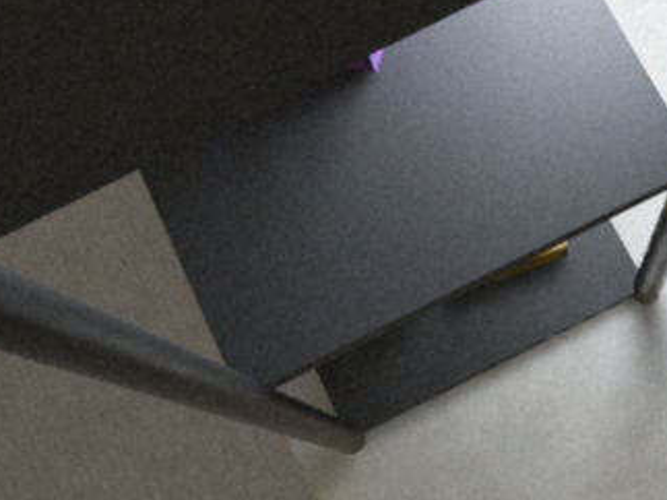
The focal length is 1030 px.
**Please compare pixel (213, 32) and pixel (335, 391) and say which is nearer to the camera. Answer in a sentence.**
Pixel (213, 32) is closer.

**Verify: pixel (100, 125) has smaller depth from the camera than pixel (234, 290). Return a boolean.**
true

**I'd like the distance from the camera to pixel (323, 432). Answer in a sentence.**
Its depth is about 61.7cm.

**How far away does pixel (38, 275) sit from the point where this was shot? Tell me briefly.**
177.2cm.

**I want to know how far pixel (213, 32) is from pixel (38, 275). Tell me briefly.**
160.9cm

**So how far away from us is pixel (451, 87) in this picture? Tell me briefly.**
Approximately 50.3cm.

**What is the Euclidean distance between pixel (234, 290) and pixel (335, 391)? Answer in a sentence.**
That's roughly 26.7cm.

